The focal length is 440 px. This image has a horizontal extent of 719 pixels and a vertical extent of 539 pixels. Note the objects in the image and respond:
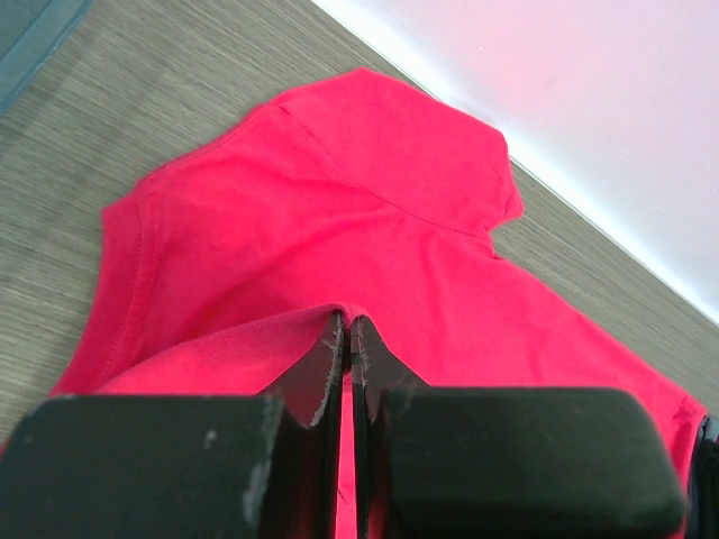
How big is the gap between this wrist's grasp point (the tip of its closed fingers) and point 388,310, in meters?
0.173

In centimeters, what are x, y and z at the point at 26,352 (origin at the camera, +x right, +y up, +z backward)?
(-16.7, -4.0, -21.8)

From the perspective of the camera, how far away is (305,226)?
0.959ft

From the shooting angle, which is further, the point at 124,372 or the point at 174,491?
the point at 124,372

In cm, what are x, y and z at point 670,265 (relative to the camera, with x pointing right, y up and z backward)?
(34.9, 0.7, -49.2)

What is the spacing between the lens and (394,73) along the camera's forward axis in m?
0.350

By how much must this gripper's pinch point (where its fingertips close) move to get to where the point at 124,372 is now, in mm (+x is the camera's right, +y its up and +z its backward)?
(-122, -35, -82)

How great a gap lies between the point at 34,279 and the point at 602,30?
0.365 metres

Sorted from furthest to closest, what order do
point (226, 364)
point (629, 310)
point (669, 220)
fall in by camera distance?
point (629, 310)
point (669, 220)
point (226, 364)

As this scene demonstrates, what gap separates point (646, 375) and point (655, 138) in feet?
0.821

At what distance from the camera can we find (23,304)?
219 millimetres

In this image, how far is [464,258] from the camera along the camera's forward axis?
351 millimetres

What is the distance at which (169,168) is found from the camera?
0.251m

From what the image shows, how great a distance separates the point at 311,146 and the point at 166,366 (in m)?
0.164

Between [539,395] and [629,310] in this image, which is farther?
[629,310]

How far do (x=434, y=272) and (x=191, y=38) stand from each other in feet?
0.752

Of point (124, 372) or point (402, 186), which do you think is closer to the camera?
point (124, 372)

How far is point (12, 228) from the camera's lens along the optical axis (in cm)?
22.1

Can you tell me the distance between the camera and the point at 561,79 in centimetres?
32.4

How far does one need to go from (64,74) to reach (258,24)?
0.126 m

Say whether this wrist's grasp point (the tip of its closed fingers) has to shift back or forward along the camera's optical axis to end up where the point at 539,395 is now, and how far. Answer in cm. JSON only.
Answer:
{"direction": "back", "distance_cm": 11.5}

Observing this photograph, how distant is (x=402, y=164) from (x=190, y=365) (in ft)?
0.676

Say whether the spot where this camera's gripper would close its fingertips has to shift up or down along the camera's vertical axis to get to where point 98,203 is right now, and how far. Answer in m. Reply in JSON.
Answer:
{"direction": "up", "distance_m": 0.056}

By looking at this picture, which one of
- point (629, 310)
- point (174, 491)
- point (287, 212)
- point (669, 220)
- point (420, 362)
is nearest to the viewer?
point (174, 491)

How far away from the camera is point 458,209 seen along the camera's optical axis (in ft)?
1.161

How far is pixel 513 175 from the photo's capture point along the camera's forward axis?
40.3 cm

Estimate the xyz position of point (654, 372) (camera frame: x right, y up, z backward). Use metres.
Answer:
(0.311, -0.106, -0.462)
